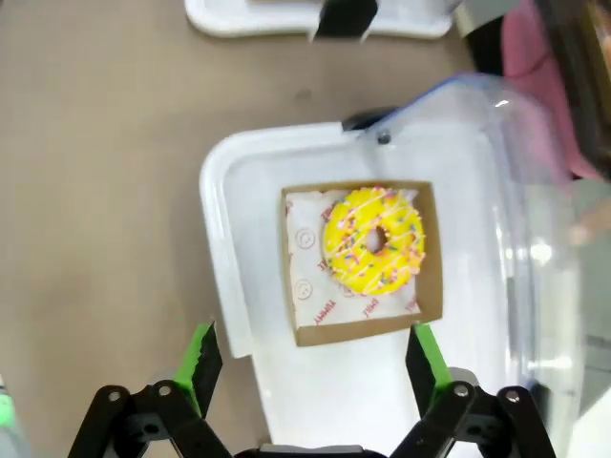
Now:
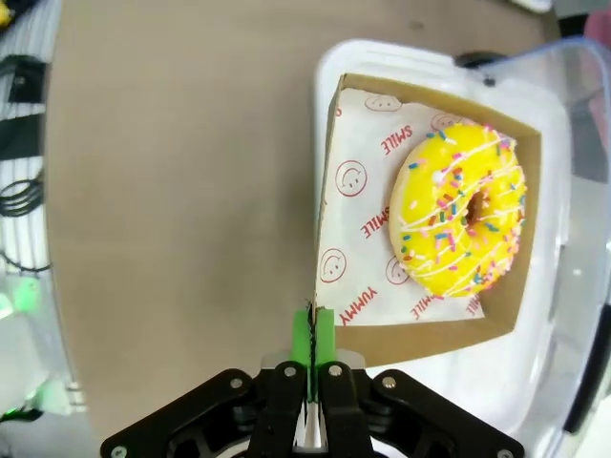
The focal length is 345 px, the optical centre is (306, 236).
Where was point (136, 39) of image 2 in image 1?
[36, 174]
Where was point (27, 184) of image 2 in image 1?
out of view
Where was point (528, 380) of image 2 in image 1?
hidden
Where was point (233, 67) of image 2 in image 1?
[125, 187]
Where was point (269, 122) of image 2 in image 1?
[169, 237]
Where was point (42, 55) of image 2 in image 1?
out of view
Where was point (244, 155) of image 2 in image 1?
[152, 273]
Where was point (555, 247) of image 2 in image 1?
[501, 281]
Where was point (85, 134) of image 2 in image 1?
[12, 272]
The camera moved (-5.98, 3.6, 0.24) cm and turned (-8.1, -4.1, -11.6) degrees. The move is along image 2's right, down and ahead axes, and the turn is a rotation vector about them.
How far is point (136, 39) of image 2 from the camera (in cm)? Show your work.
In image 1: (36, 174)
Lens distortion: too large to triangulate
Estimated depth ≈ 24.6 cm
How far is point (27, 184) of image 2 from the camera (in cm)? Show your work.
In image 1: out of view, so can't triangulate
Estimated depth ≈ 36.7 cm
